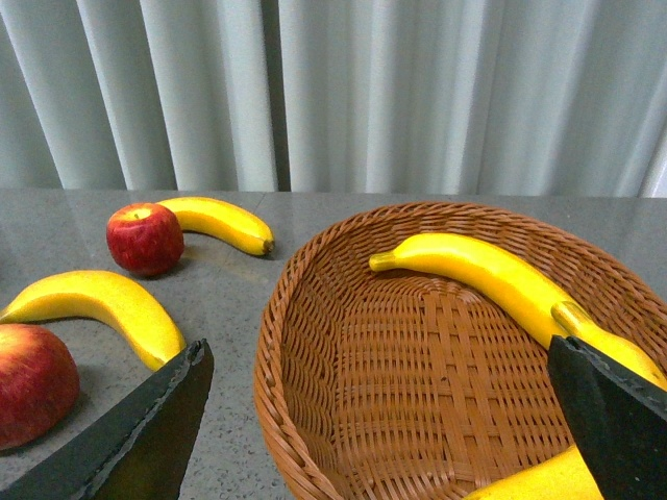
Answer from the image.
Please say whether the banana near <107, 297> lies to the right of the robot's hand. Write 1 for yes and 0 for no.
0
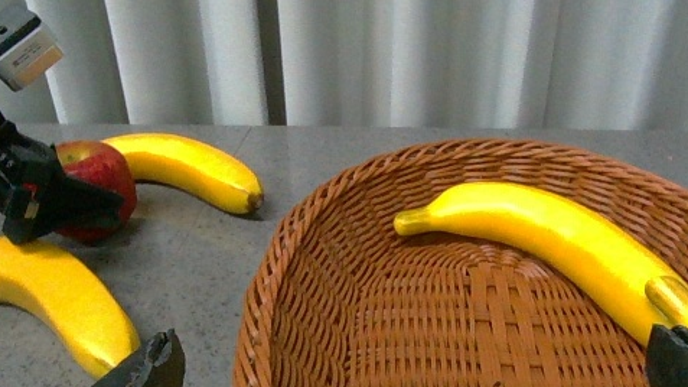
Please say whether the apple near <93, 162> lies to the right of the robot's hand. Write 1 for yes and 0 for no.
0
